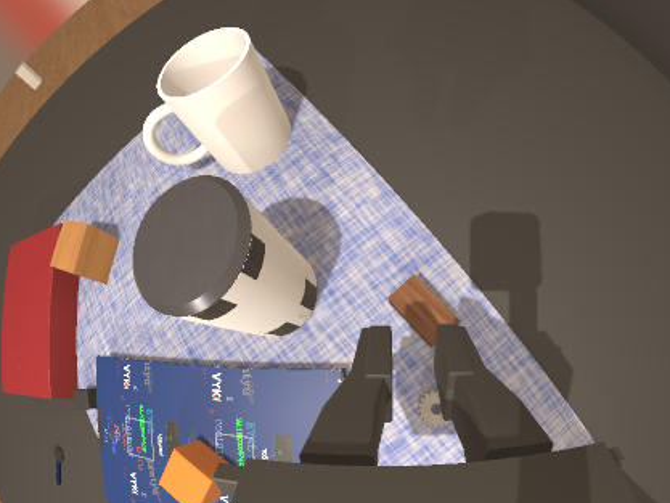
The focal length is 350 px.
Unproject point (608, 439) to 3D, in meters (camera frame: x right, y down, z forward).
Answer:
(0.199, 0.138, 0.174)

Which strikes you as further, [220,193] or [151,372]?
[151,372]

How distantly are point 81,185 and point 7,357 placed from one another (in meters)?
0.221

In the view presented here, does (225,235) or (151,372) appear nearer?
(225,235)

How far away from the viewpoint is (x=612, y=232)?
22.0cm

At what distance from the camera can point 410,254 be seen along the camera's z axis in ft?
0.808

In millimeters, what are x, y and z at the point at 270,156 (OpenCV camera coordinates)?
(-55, -80, 287)

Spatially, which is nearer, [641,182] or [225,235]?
[225,235]

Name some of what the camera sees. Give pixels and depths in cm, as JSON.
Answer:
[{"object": "gear", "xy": [426, 408], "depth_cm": 19.7}, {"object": "can", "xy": [220, 262], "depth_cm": 13.6}, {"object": "mug", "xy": [222, 110], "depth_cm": 21.9}, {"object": "cube", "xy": [193, 476], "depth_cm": 17.7}, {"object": "book", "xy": [195, 412], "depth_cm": 22.2}, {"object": "block", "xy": [421, 309], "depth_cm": 21.0}]

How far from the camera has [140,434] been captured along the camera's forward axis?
22.5 centimetres

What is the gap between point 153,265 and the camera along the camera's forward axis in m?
0.143

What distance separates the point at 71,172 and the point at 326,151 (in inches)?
13.98

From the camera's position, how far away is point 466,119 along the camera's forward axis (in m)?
0.275

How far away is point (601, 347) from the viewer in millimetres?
197

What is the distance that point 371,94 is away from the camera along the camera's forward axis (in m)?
0.301

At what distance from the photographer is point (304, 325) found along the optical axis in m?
0.246

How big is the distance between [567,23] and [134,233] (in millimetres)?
539

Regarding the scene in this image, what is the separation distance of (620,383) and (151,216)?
0.322 m
